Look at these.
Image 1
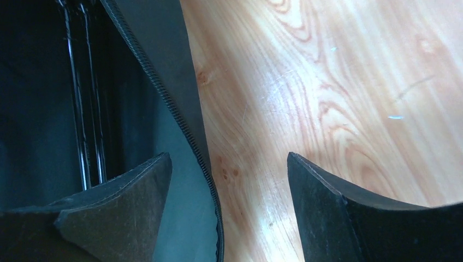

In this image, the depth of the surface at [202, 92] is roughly 8.5 inches.
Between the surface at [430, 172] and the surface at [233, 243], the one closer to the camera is the surface at [430, 172].
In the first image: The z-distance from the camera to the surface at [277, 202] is 7.7 inches.
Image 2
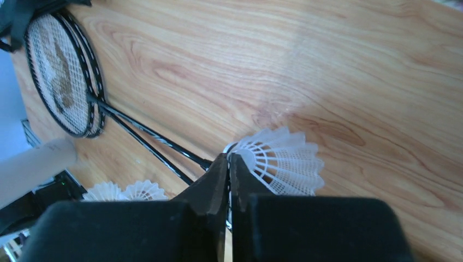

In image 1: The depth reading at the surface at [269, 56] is 7.5 inches.
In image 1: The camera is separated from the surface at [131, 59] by 9.2 inches.
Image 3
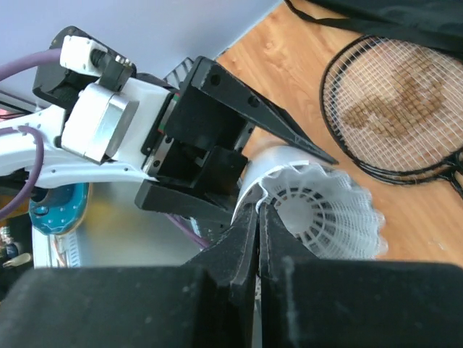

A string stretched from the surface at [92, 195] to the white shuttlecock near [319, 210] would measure 29.4 inches.
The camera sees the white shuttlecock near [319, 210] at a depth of 6.4 inches.
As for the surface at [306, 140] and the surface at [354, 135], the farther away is the surface at [354, 135].
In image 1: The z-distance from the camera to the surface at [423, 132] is 6.0 inches.
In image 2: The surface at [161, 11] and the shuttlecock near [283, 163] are 6.9 inches apart.
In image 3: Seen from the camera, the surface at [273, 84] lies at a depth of 22.4 inches.
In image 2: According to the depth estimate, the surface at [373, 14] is 4.8 inches from the camera.
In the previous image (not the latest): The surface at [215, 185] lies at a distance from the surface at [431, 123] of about 4.7 inches.
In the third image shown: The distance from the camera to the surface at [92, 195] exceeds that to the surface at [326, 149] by 12.5 inches.
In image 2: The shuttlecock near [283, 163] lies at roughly 7.2 inches from the camera.
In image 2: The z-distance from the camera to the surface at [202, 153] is 9.6 inches.
